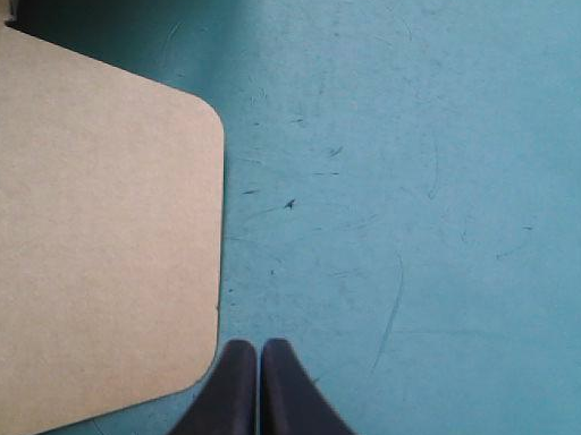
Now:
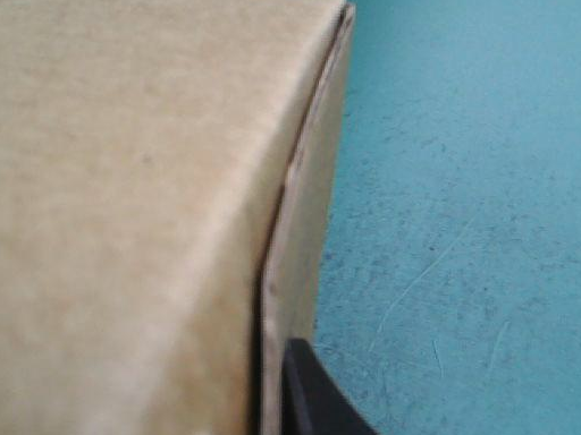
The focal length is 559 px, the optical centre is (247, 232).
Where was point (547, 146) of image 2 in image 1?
out of view
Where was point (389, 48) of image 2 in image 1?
out of view
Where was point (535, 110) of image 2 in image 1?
out of view
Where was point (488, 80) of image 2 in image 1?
out of view
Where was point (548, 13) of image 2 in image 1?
out of view
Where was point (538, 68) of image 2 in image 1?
out of view
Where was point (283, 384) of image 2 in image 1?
on the gripper
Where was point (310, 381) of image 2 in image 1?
on the gripper
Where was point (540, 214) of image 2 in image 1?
out of view
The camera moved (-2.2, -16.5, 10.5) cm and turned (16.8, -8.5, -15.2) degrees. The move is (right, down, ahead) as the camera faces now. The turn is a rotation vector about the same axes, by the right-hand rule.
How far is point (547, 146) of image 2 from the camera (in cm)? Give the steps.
Same point in image 1: out of view, so can't triangulate
Estimated depth ≈ 31.7 cm
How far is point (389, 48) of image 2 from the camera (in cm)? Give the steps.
Same point in image 1: out of view, so can't triangulate
Estimated depth ≈ 37.2 cm
